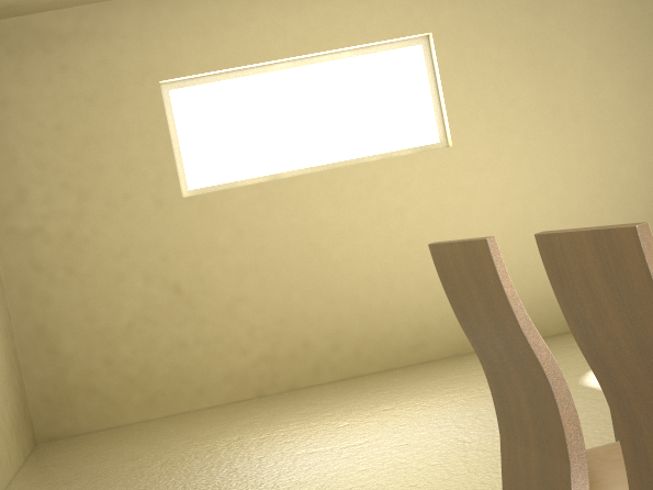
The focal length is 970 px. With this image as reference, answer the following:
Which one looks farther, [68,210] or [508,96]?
[508,96]

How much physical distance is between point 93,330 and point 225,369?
39.1 inches

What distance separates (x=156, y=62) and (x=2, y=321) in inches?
84.0

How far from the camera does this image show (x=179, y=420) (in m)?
6.70

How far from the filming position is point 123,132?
6.93m

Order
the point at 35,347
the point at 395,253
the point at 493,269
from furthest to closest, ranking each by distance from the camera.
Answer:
the point at 395,253, the point at 35,347, the point at 493,269

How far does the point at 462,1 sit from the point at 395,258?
1947 mm

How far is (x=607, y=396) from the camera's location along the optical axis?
167 centimetres

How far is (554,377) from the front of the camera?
191 cm

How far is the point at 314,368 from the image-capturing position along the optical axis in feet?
23.4

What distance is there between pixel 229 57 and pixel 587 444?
406cm

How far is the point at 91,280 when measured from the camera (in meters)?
6.86

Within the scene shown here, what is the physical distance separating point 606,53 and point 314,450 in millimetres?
4168

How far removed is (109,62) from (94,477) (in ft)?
10.1

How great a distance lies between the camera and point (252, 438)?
18.3 feet

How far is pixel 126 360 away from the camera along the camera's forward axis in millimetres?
6893

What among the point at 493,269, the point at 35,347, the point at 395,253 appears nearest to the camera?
the point at 493,269

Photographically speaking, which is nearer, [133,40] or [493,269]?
[493,269]

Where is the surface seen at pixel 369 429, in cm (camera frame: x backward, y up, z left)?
(-526, -100, -23)

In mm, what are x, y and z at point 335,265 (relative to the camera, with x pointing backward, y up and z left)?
(-7166, -151, -62)

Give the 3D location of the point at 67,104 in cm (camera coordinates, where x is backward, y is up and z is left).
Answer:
(-686, 99, 184)

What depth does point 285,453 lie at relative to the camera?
5.03 meters

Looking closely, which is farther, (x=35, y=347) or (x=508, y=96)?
(x=508, y=96)
